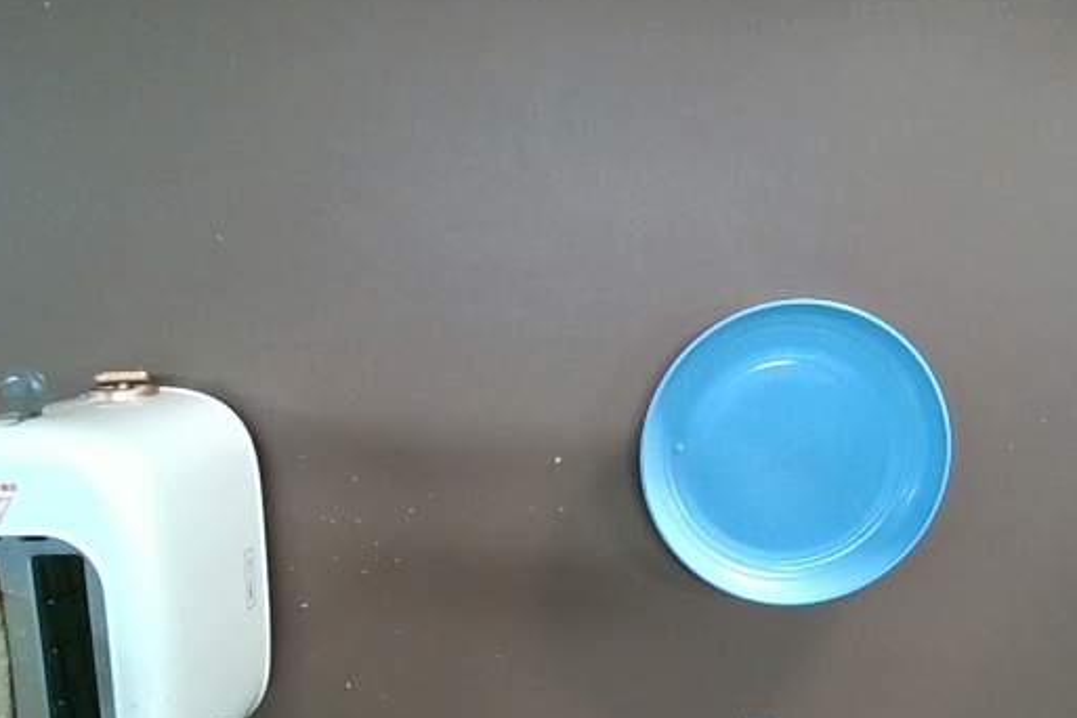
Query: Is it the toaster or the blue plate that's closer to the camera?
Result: the toaster
